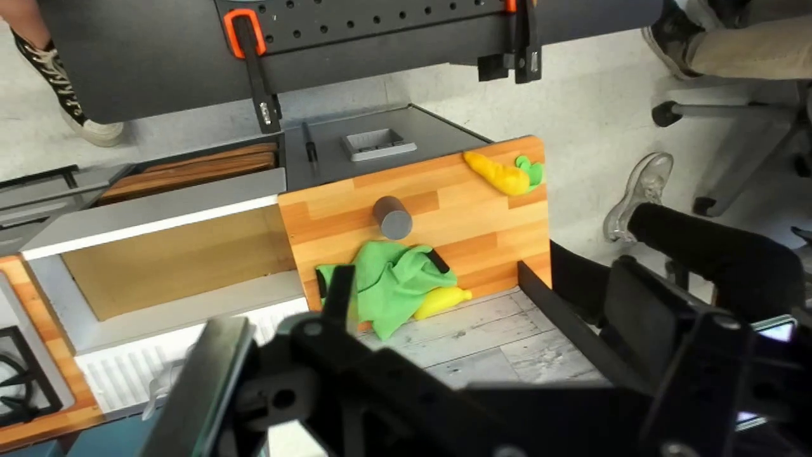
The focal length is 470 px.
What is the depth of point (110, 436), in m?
0.67
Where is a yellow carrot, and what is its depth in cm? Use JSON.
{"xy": [502, 174], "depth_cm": 65.1}
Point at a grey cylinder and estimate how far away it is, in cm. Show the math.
Pixel: (391, 217)
Edge pixels: (377, 224), (407, 210)
Span in pixels = sqrt((407 - 377)^2 + (224 - 210)^2) = 33 px
Real span: about 4.3 cm
Depth = focal length * real span / span in pixels = 470 * 4.3 / 33 = 61.2 cm
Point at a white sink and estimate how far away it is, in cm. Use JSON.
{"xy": [127, 377], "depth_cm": 69.8}
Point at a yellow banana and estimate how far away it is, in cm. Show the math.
Pixel: (438, 303)
Edge pixels: (417, 310), (464, 288)
Span in pixels = sqrt((464 - 417)^2 + (310 - 288)^2) = 52 px
Real span: about 8.1 cm
Depth = focal length * real span / span in pixels = 470 * 8.1 / 52 = 73.2 cm
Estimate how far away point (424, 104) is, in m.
1.17
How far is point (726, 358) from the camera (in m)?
0.10
